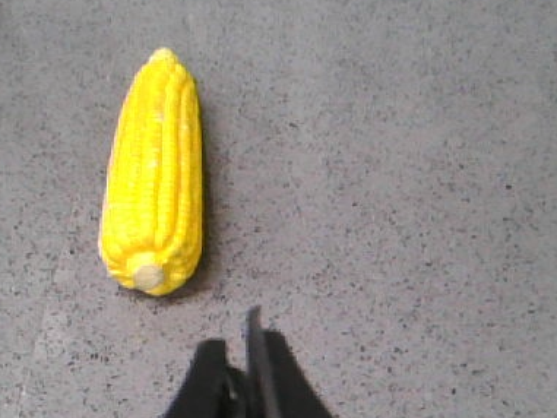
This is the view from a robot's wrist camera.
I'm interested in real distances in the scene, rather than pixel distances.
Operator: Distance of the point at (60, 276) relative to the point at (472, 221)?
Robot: From the point at (472, 221) to the point at (60, 276) it is 215 millimetres.
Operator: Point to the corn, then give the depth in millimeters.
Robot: (152, 176), 341 millimetres
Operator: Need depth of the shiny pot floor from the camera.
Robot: I can't spot any shiny pot floor.
